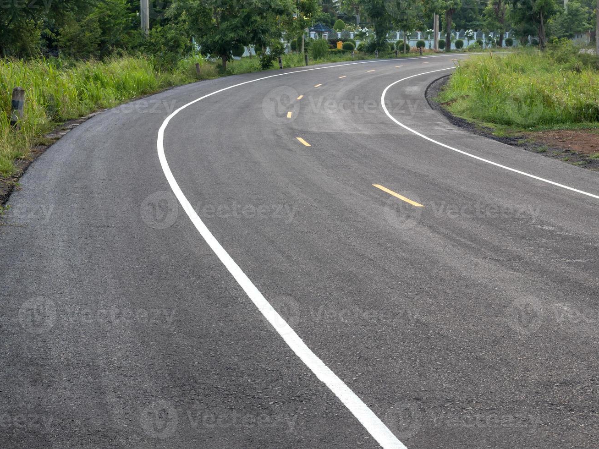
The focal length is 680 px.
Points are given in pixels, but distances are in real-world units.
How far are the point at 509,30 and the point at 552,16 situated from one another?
2660 centimetres

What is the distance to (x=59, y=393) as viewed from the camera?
4.90 metres

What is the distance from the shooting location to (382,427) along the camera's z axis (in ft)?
14.6

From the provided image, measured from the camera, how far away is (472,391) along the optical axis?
192 inches

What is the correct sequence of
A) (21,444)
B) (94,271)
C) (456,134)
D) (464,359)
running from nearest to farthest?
(21,444) → (464,359) → (94,271) → (456,134)

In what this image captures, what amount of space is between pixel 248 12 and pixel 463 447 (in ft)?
118

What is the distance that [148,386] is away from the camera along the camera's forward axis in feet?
16.4

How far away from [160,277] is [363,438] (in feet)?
11.8

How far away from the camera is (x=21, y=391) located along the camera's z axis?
16.1 feet

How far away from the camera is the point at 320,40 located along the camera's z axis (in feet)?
172

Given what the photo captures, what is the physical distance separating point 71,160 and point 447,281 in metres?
9.35

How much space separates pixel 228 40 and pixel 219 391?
1329 inches

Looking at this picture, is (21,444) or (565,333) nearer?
(21,444)

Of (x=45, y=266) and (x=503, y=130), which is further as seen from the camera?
(x=503, y=130)

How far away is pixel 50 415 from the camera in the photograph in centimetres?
463

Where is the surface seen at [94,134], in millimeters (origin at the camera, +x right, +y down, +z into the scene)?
(-5174, -2287, 17228)

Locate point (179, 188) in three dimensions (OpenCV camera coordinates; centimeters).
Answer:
(-203, -61, 1151)

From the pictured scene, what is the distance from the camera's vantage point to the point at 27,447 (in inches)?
169

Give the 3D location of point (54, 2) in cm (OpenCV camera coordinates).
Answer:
(-1044, -948, 2908)

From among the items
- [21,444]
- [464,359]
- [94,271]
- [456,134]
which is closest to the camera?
[21,444]

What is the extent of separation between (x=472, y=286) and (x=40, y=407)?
429 cm

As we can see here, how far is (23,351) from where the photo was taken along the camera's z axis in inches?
220
